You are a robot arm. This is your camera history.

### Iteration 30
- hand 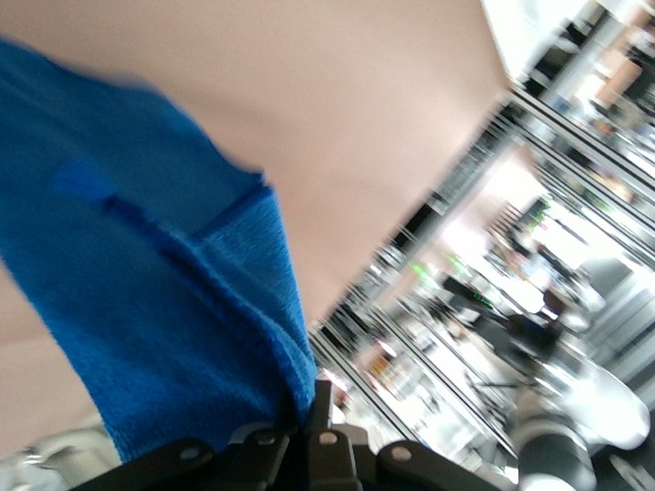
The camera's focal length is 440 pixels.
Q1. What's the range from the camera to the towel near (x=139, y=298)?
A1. 14.9 cm.

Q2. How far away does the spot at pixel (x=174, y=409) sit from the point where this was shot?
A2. 12.9 cm.

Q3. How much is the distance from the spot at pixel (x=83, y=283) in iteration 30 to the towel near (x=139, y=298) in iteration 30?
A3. 2.1 cm.

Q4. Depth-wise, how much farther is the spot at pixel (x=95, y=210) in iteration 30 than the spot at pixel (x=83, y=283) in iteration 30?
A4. 6.2 cm.


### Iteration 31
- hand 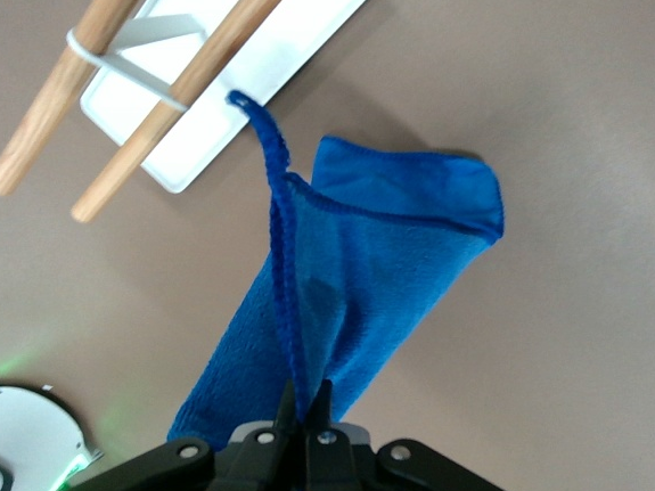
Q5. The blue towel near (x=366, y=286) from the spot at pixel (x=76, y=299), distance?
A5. 41.0 cm.


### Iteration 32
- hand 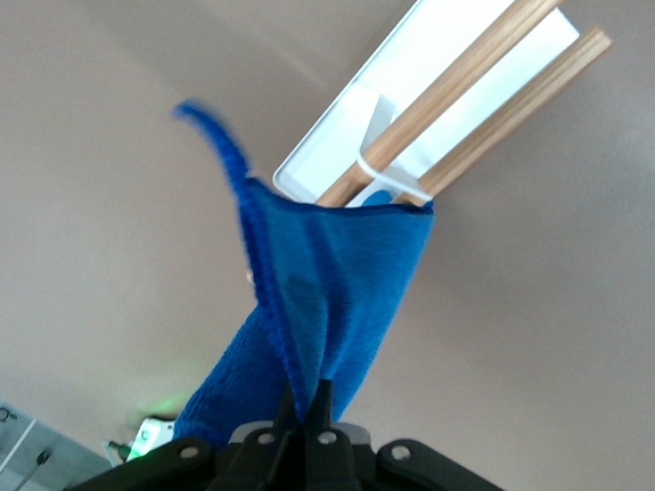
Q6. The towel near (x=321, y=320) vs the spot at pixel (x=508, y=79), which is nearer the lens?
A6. The towel near (x=321, y=320).

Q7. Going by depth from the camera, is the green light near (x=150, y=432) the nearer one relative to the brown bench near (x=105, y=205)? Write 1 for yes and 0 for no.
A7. 0

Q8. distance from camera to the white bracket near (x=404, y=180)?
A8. 26.8 cm.

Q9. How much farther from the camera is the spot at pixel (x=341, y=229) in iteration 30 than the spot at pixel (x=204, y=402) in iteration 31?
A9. 109.5 cm.

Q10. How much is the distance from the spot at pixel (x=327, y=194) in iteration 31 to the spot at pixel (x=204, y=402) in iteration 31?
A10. 19.1 cm.


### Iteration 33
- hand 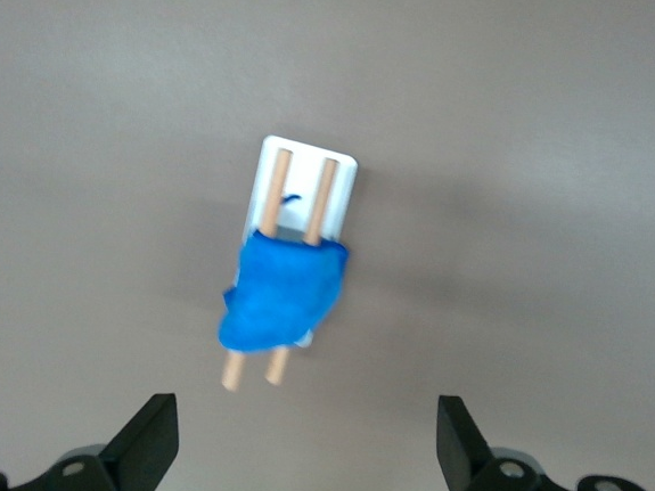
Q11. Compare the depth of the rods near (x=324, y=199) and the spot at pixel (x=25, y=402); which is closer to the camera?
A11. The rods near (x=324, y=199).

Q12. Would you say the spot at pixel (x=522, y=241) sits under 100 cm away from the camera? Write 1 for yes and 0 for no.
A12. 1

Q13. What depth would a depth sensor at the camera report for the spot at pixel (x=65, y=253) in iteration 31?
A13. 45.5 cm.

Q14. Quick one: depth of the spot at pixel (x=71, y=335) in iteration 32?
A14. 57.5 cm.

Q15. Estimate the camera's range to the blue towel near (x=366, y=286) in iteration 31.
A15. 20.0 cm.

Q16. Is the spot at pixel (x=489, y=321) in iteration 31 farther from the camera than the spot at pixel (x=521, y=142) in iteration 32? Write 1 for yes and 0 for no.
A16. 1

